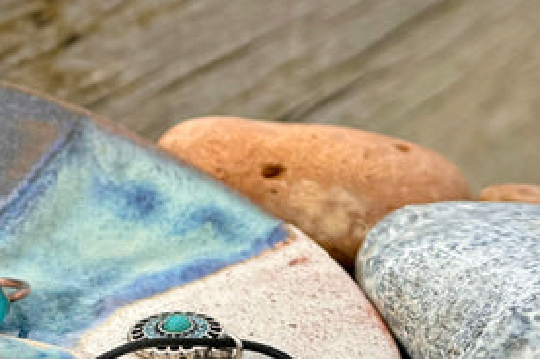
How far does the rounded brown stone near (318, 174) extend at its longest, in mm? A rough figure will do. Leave out the unit.
58
